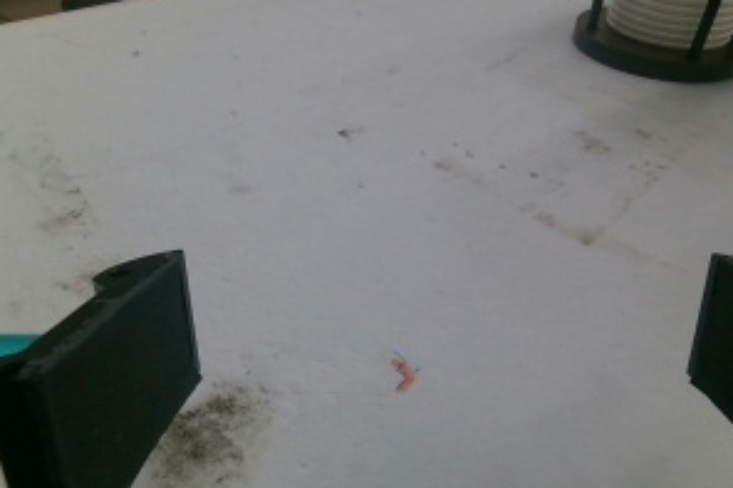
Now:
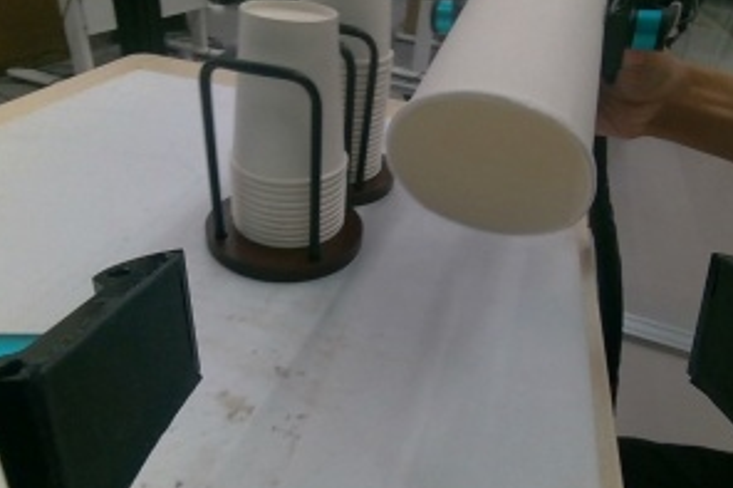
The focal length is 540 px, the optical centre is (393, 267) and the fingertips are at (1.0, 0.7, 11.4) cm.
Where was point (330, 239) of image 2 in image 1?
[715, 48]
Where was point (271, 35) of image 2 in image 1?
out of view
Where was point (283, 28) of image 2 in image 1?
out of view
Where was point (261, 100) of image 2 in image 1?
out of view
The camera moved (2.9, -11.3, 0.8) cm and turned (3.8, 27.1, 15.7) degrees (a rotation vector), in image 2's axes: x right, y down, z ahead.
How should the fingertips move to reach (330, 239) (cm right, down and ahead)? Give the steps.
Match in image 1: (715, 48)
Lens distortion: small
With the camera's turn undone = (715, 48) rotated by (-3.8, -27.1, -15.7) degrees = (373, 77)
Shift in y = 77 − 239 = -162 px
Pixels from centre = 77 − 267 = -190 px
Depth = (focal length × move down − pixels from centre × move ahead) ÷ shift = (540 × (-11.3) − (-190) × 0.8) ÷ (-162) = (-6102 − (-152)) ÷ (-162) = -5950 ÷ (-162) = 36.7 cm
Right of the camera = (x − centre x) × depth ÷ focal length = (330 − 393) × 36.7 ÷ 540 = -4.3 cm
Down from the camera = (y − centre y) × depth ÷ focal length = (239 − 267) × 36.7 ÷ 540 = -1.9 cm
From the fingertips = (right, down, depth) − fingertips = (-4.3, -1.9, 36.7) − (1.0, 0.7, 11.4) = (-5.3, -2.6, 25.3) cm
Between the fingers? no
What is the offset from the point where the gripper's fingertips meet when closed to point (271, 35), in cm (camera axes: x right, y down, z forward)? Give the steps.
Match in image 1: out of view, so can't triangulate
Estimated depth ≈ 28.6 cm
Right of the camera = (x − centre x) × depth ÷ focal length = (271 − 393) × 28.6 ÷ 540 = -6.5 cm
Down from the camera = (y − centre y) × depth ÷ focal length = (35 − 267) × 28.6 ÷ 540 = -12.3 cm
From the fingertips = (right, down, depth) − fingertips = (-6.5, -12.3, 28.6) − (1.0, 0.7, 11.4) = (-7.5, -13.0, 17.2) cm
Between the fingers? no
